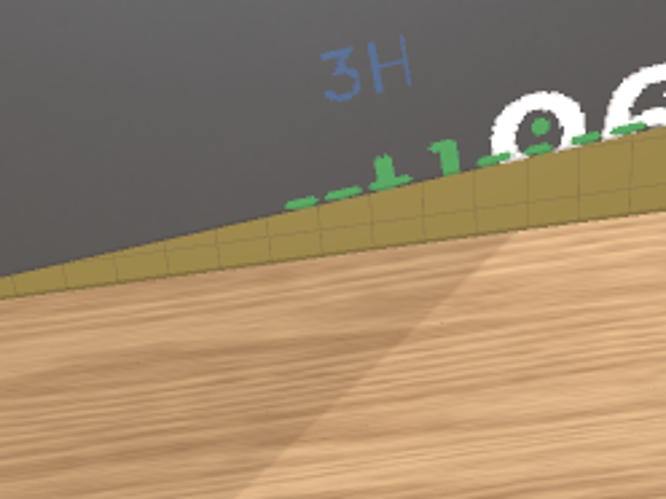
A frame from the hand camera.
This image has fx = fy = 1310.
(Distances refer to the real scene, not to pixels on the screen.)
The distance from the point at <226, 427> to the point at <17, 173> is 0.90 meters.
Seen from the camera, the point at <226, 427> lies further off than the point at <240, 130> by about 0.89 meters.
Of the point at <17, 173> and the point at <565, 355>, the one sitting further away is the point at <565, 355>.
